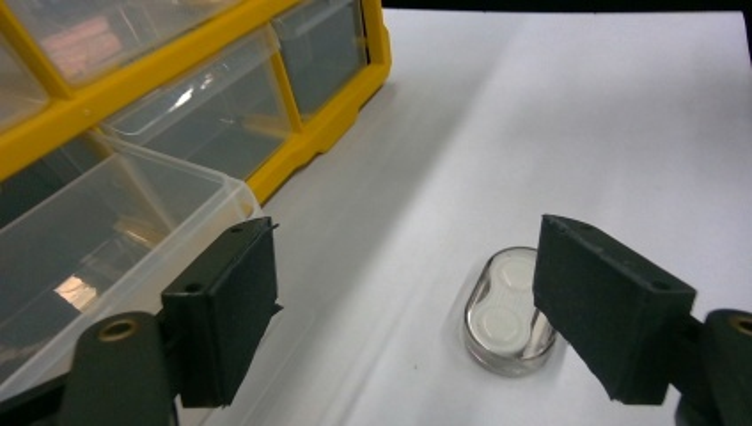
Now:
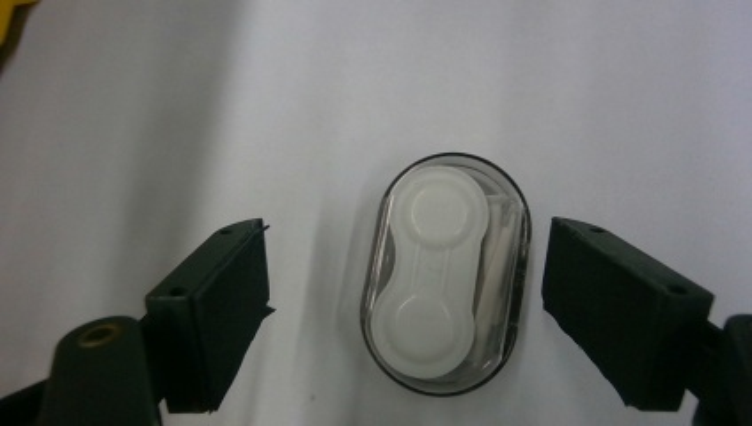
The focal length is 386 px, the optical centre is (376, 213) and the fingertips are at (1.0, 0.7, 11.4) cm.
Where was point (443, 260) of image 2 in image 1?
[517, 297]
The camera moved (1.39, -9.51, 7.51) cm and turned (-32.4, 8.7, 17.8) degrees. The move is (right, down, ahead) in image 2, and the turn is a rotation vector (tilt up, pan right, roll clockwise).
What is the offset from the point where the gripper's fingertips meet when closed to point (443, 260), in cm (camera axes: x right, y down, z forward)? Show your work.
Same point in image 1: (517, 297)
Lens distortion: small
Corrected for the turn = (517, 297) rotated by (32.4, -8.7, -17.8) degrees = (444, 35)
Parallax in y = 35 - 260 = -225 px
Pixels from centre = 35 - 213 = -178 px
Depth = (focal length * move down - pixels from centre * move ahead) / parallax = (386 * (-9.51) - (-178) * 7.51) / (-225) = (-3670.86 - (-1336.78)) / (-225) = -2334.08 / (-225) = 10.4 cm
Right of the camera = (x - centre x) * depth / focal length = (443 - 376) * 10.4 / 386 = 1.8 cm
Down from the camera = (y - centre y) * depth / focal length = (260 - 213) * 10.4 / 386 = 1.3 cm
Offset = (right, down, depth) - fingertips = (1.8, 1.3, 10.4) - (1.0, 0.7, 11.4) = (0.8, 0.6, -1.0) cm
Between the fingers? yes
